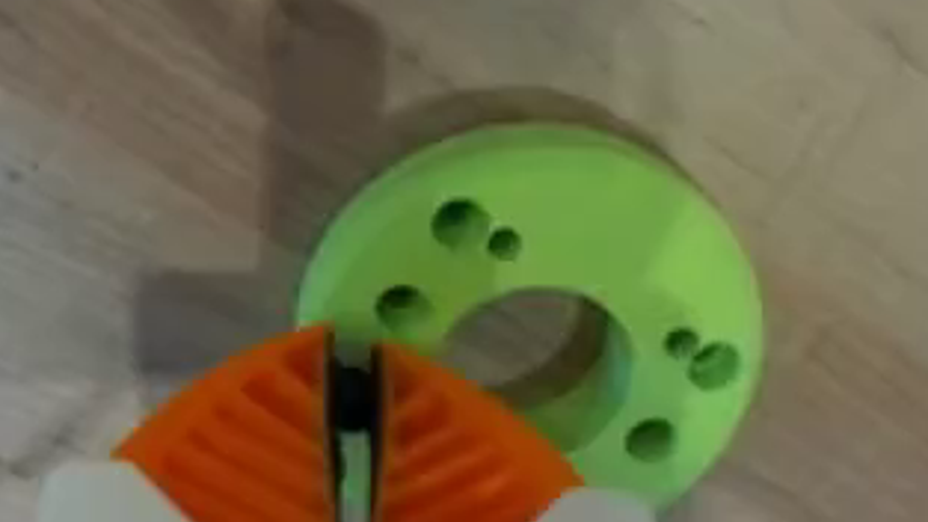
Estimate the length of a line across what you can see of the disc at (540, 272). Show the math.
Physical size ≈ 8.1 cm
Edges: (371, 181), (754, 389)
Apparent size = √((754 - 371)² + (389 - 181)²) = 436 px
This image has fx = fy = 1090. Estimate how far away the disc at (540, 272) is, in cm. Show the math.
Depth = focal length · physical size / apparent size = 1090 · 8.1 / 436 = 20.2 cm
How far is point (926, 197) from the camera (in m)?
0.214
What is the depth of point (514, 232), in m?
0.197
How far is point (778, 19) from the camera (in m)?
0.197
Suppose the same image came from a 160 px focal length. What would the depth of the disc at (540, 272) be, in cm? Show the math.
Depth = focal length · physical size / apparent size = 160 · 8.1 / 436 = 3.0 cm
